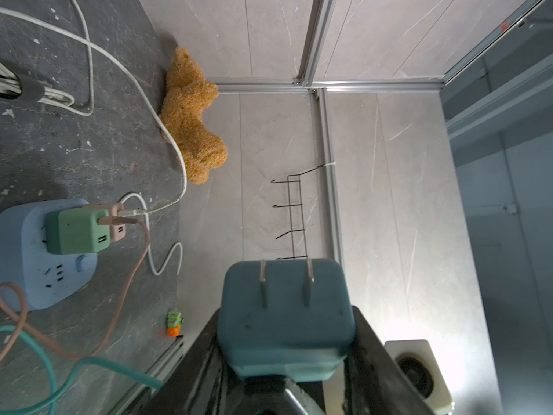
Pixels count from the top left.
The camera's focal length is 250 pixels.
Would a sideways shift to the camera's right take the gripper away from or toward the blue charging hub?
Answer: away from
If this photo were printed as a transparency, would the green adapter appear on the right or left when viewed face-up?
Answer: left
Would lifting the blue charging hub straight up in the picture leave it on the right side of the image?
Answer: no
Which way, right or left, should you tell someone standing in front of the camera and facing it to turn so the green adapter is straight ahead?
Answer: right
